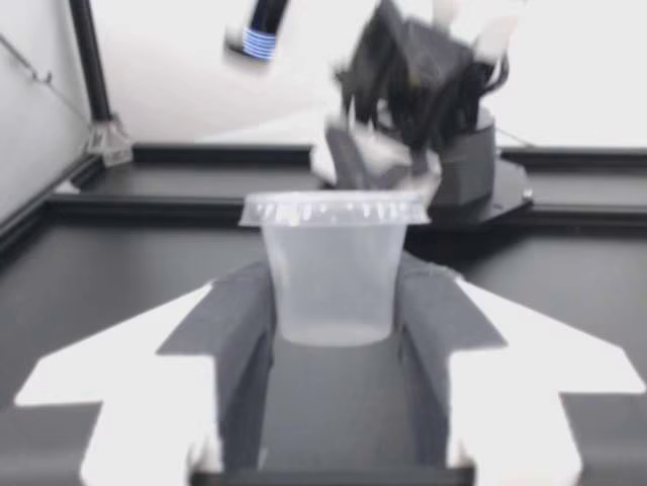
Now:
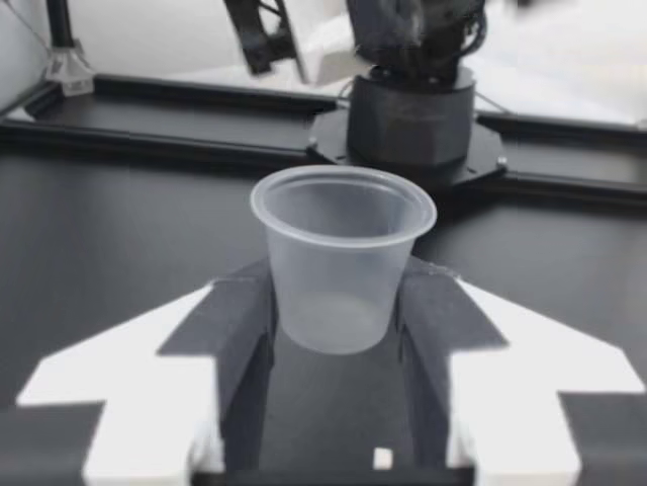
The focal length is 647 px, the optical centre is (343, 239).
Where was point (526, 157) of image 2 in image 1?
[552, 188]
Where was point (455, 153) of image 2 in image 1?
[480, 191]
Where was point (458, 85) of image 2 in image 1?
[479, 126]
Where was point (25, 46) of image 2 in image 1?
[68, 123]
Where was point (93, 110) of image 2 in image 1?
[133, 178]
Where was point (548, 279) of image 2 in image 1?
[581, 309]
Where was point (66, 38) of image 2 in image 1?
[104, 112]
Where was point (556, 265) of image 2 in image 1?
[588, 294]
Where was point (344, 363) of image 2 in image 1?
[382, 405]
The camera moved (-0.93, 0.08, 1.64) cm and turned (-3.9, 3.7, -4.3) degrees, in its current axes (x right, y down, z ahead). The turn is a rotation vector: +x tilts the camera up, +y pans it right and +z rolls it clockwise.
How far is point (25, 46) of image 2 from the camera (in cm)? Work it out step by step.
Match in image 1: (68, 123)
Lens distortion: small
Without the rotation = (68, 123) rotated by (3.9, -3.7, 4.3) degrees = (24, 50)
Disparity in y = 50 - 46 = 4 px, too small to triangulate
Estimated depth: about 75.1 cm
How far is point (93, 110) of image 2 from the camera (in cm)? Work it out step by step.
Match in image 1: (133, 178)
Lens distortion: small
Without the rotation = (133, 178) rotated by (3.9, -3.7, 4.3) degrees = (91, 113)
Disparity in y = 113 - 110 = 3 px, too small to triangulate
Estimated depth: about 75.1 cm
